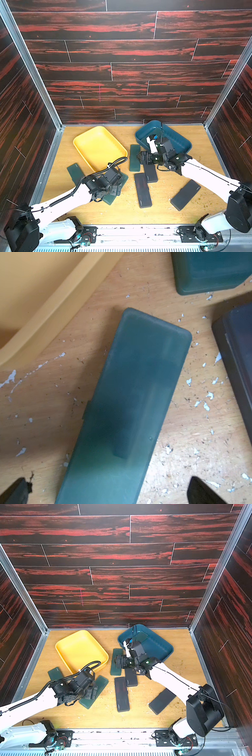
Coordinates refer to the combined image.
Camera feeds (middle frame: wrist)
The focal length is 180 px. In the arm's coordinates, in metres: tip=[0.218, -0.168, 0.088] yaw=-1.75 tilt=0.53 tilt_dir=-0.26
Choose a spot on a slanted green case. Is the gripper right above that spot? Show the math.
Slanted green case: at (120, 418)
Where the gripper would land: (100, 451)
Offset right in the image ~ 0.019 m
Offset up in the image ~ 0.027 m
Image right, in the arm's axes = (cos(yaw), sin(yaw)) = (cos(-1.75), sin(-1.75)) = (-0.178, -0.984)
Image up, in the arm's axes = (-sin(yaw), cos(yaw)) = (0.984, -0.178)
Move = offset right * image right + offset up * image up = 0.019 * (-0.178, -0.984) + 0.027 * (0.984, -0.178) = (0.023, -0.024) m
New position = tip + move = (0.218, -0.168) + (0.023, -0.024) = (0.241, -0.192) m
Length of the move = sqrt(0.023**2 + (-0.024)**2) = 0.033 m
Lined up (within 0.02 m)? 0.033 >= 0.02, so no
